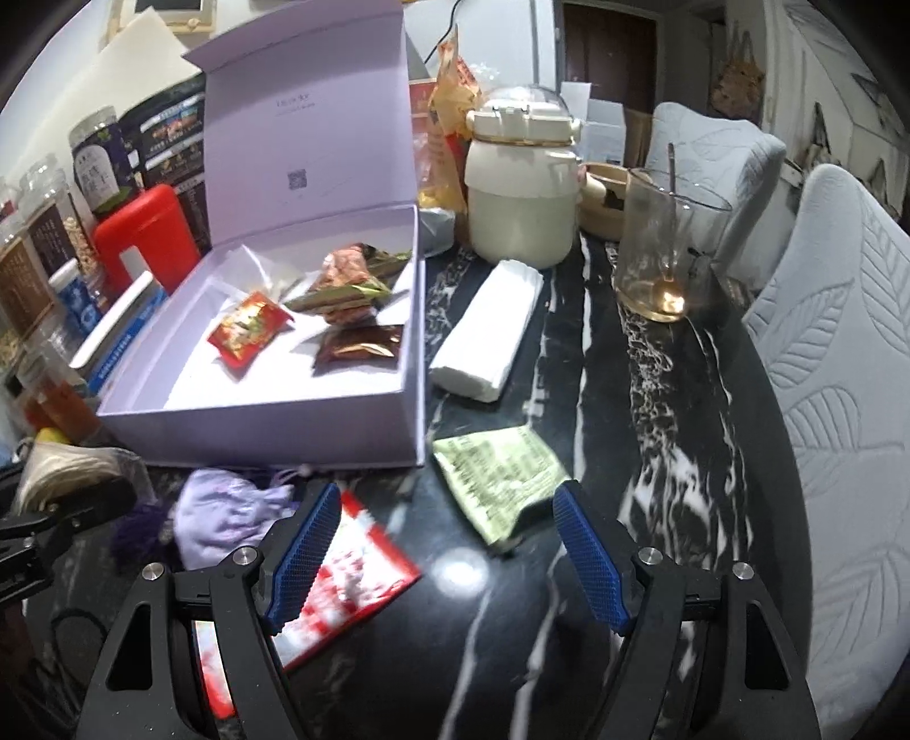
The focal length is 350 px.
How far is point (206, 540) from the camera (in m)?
0.127
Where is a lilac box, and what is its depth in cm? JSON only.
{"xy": [307, 106], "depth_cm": 23.0}
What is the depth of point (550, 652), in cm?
11.5
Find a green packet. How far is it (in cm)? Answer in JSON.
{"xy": [497, 473], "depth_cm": 15.5}
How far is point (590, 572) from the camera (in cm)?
8.1
